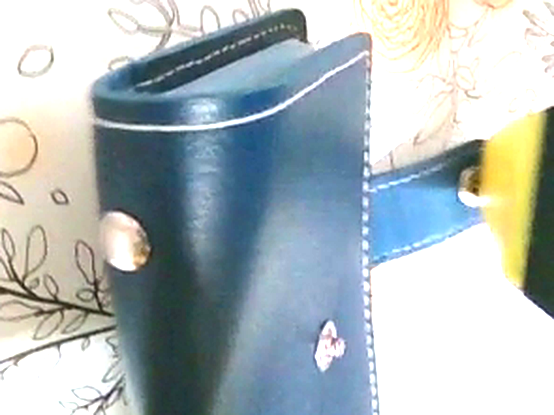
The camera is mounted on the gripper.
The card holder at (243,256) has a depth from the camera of 94 millimeters.
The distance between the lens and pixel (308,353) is 118 millimeters.
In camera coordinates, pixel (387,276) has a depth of 179 millimeters.
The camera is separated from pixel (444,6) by 179 millimeters.
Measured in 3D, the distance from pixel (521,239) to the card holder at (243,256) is 74 millimeters.
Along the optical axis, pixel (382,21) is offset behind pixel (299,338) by 51 millimeters.
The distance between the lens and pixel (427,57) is 177 millimeters.
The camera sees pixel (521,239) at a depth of 147 millimeters.
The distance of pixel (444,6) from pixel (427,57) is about 13 millimeters.
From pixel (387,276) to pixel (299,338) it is 70 millimeters.
